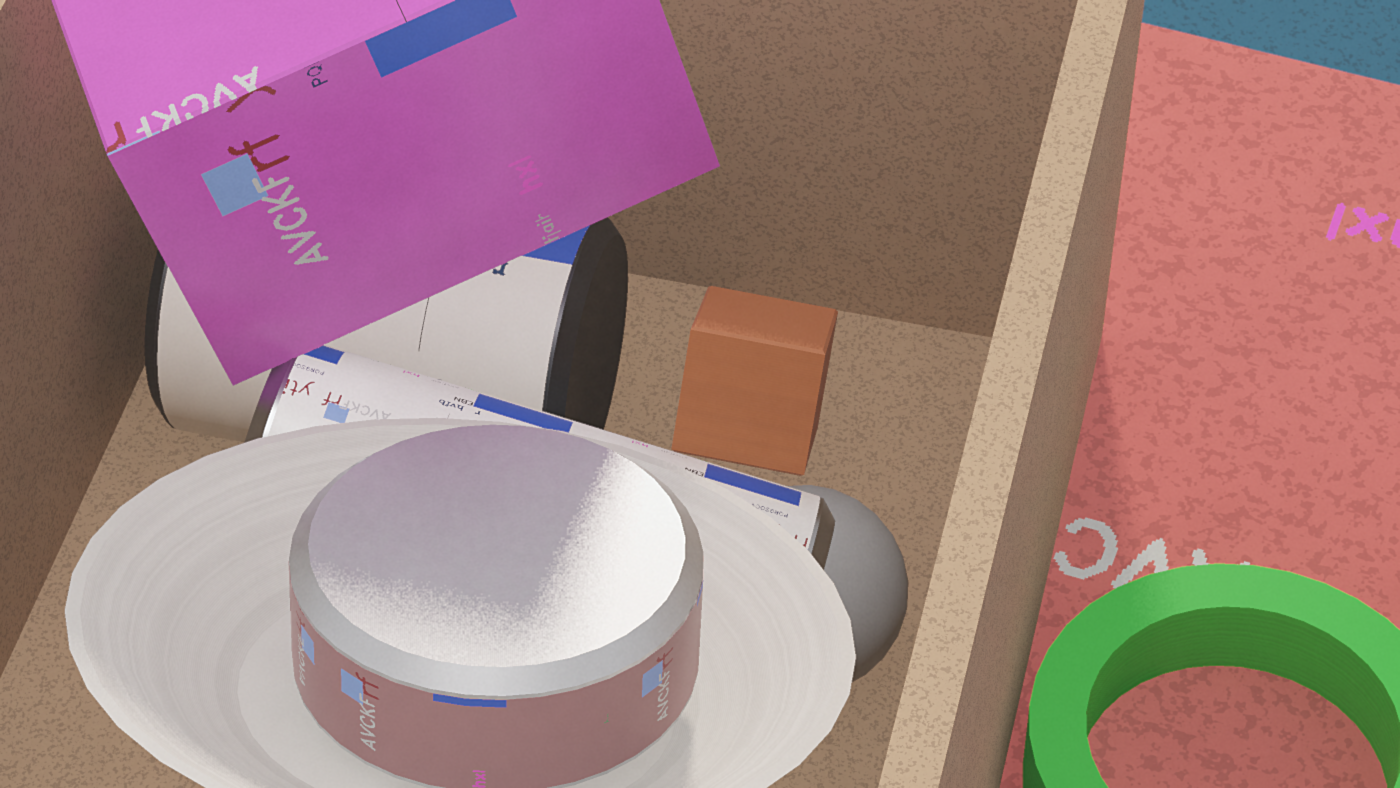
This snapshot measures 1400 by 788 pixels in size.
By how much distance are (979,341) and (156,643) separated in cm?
30.7

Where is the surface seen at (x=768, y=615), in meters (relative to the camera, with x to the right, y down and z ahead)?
(0.015, 0.048, 0.782)

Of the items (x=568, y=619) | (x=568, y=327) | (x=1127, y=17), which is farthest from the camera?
(x=568, y=327)

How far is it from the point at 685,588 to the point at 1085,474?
0.247m

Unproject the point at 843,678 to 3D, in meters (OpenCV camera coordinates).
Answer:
(0.030, 0.059, 0.750)

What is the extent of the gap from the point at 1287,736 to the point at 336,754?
0.273 metres

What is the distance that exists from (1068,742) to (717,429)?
0.117m

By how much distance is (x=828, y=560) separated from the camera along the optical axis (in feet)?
2.869

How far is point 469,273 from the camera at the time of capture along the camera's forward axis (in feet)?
2.731

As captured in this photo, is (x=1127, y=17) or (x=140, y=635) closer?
(x=140, y=635)

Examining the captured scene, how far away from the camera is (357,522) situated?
2.452ft

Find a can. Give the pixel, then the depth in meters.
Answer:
(495, 609), 0.728 meters

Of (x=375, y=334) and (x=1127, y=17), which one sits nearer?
(x=1127, y=17)

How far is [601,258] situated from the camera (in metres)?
0.915

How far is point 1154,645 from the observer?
90.5 cm

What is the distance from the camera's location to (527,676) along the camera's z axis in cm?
71.5

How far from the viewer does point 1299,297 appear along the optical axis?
1004mm

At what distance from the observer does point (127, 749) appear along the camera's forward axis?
897 millimetres
